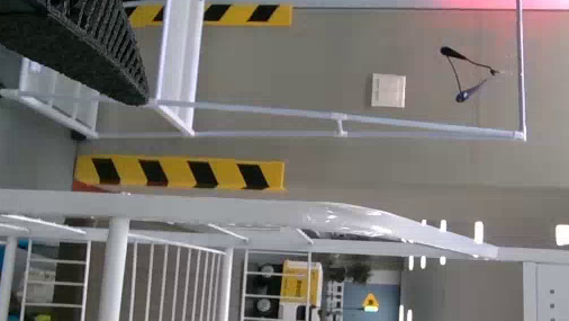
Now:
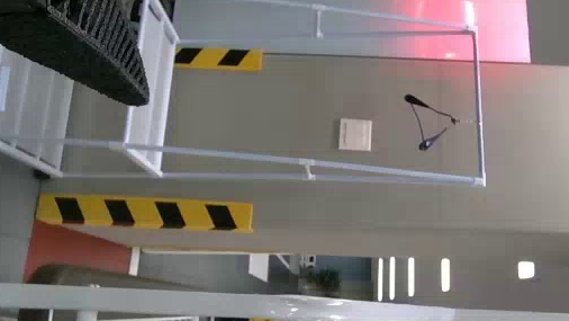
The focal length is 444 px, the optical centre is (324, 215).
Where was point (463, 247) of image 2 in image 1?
[498, 208]
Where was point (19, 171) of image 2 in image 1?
[57, 134]
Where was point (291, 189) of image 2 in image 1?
[323, 147]
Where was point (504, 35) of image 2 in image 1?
out of view
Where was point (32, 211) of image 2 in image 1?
[70, 172]
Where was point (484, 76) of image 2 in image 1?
[527, 24]
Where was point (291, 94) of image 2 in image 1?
[322, 49]
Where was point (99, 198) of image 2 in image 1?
[134, 159]
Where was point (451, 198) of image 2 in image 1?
[489, 155]
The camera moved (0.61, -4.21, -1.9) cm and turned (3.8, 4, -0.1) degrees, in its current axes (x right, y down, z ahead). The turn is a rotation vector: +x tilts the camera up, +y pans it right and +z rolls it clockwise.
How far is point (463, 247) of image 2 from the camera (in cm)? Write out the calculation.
Match in image 1: (498, 208)
Lens distortion: small
With the camera's turn undone = (498, 208) rotated by (-3.8, -4, 0.1) degrees = (463, 238)
Disparity in y = 238 - 247 = -9 px, too small to triangulate
Depth by eye: about 190.8 cm
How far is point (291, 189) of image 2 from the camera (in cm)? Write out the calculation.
Match in image 1: (323, 147)
Lens distortion: small
With the camera's turn undone = (323, 147) rotated by (-3.8, -4, 0.1) degrees = (292, 177)
Disparity in y = 177 - 189 = -12 px
Pixels from centre = 177 - 215 = -38 px
Depth = (focal length * move down - pixels from centre * move ahead) / disparity = (444 * (-4.21) - (-38) * (-1.9)) / (-12) = (-1869.24 - 72.2) / (-12) = -1941.44 / (-12) = 161.8 cm
